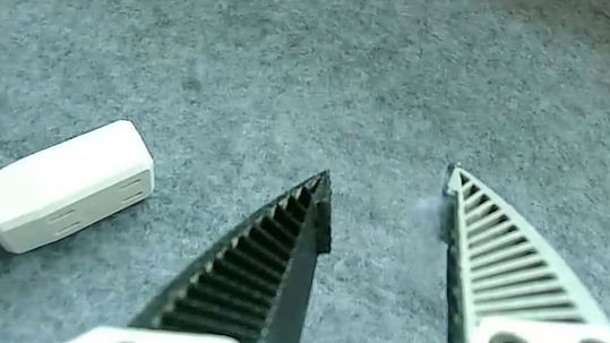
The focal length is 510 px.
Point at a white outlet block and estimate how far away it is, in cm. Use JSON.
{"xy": [74, 183], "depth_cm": 15.8}
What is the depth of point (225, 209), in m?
0.195
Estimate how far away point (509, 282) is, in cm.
9.1
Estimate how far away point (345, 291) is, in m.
0.194
